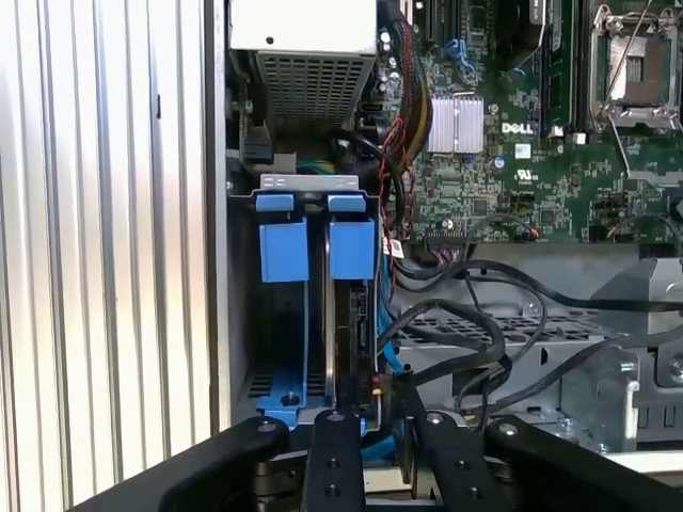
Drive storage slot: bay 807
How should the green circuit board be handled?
Avoid touching its components and guard against static discharge.

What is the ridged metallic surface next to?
The ridged metallic surface is next to the open computer case.

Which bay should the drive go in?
The drive should go in bay 807.

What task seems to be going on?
Working inside an open computer.

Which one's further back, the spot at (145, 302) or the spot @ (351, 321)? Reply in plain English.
My answer is the spot at (145, 302).

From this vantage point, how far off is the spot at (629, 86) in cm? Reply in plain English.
34.6 cm, roughly.

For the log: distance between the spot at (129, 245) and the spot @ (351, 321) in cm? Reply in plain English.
Around 21.5 cm.

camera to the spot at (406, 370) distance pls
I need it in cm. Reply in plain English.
Approximately 25.7 cm.

